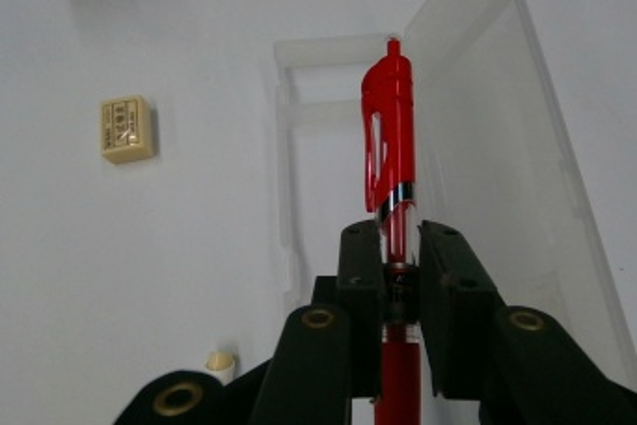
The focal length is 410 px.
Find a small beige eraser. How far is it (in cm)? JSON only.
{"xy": [125, 129], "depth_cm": 20.9}
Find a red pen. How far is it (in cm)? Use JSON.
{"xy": [386, 88], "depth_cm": 9.9}
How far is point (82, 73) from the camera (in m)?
0.23
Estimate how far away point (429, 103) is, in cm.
23.0
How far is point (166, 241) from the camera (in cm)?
20.3
